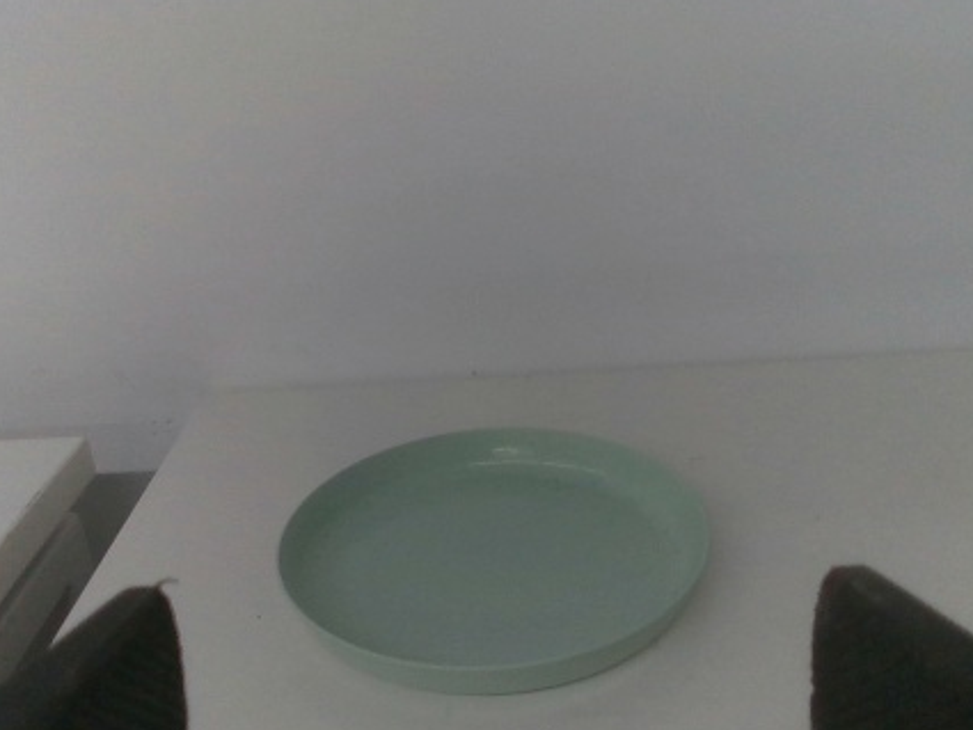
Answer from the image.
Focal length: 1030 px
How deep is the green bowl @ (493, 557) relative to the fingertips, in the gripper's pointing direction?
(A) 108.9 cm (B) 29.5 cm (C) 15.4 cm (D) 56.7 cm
(B) 29.5 cm
